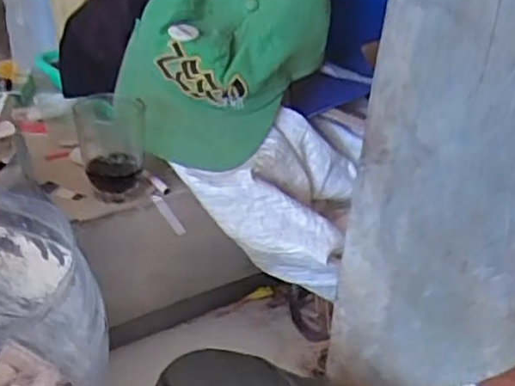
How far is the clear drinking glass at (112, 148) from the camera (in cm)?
69.9
